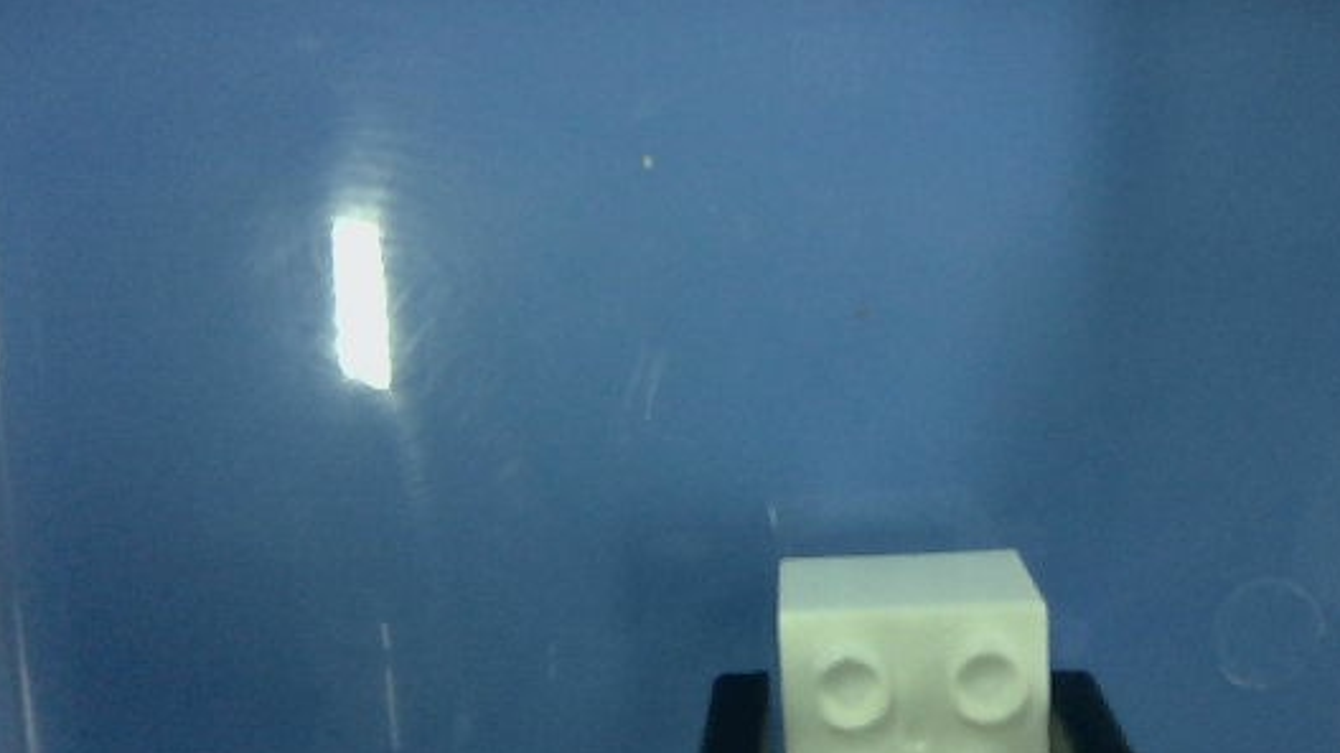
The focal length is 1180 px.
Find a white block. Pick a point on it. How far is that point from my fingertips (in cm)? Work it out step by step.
Where the fingertips would meet: at (901, 744), depth ~ 16.0 cm
White block: at (914, 655), depth ~ 14.3 cm
Forward = object depth - fingertip depth = 14.3 - 16.0 = -1.7 cm
Right of the fingertips ~ 0.0 cm
Down from the fingertips ~ -1.7 cm
Total distance = sqrt(forward**2 + right**2 + down**2) = sqrt((-1.7)**2 + 0.0**2 + (-1.7)**2) = 2.4 cm
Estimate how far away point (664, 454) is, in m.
0.16
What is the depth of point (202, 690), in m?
0.16
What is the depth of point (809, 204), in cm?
15.5
